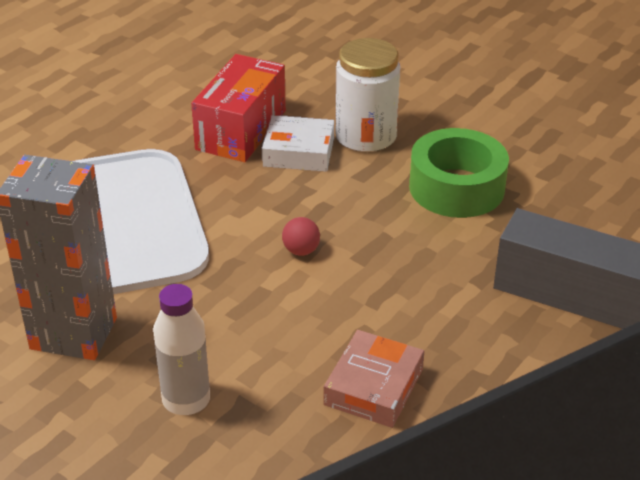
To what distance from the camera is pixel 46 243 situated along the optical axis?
1091mm

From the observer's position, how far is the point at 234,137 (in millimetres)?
1424

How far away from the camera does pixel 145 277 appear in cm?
127.5

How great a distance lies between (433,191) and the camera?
1351 millimetres

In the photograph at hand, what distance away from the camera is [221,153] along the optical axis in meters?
1.448

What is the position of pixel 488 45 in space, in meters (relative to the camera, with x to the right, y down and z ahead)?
(0.239, -0.276, 1.661)

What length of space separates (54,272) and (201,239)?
9.25 inches

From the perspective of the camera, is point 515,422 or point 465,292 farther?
point 465,292

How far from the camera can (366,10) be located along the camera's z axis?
5.701ft

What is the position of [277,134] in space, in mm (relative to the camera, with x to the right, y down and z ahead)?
(-52, -130, 1441)

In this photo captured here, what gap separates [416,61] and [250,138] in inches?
12.41

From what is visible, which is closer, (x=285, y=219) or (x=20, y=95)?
(x=285, y=219)

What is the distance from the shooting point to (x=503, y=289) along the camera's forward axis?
126.1cm

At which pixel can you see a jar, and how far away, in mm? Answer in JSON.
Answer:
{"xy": [367, 94], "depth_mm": 1400}

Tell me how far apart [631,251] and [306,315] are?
13.50 inches

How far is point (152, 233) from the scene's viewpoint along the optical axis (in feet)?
4.374

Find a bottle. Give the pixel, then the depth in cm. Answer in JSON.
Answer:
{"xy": [181, 352], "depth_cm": 107.3}

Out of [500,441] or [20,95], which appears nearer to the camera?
[500,441]

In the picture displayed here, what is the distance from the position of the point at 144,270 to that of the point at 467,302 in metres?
0.353
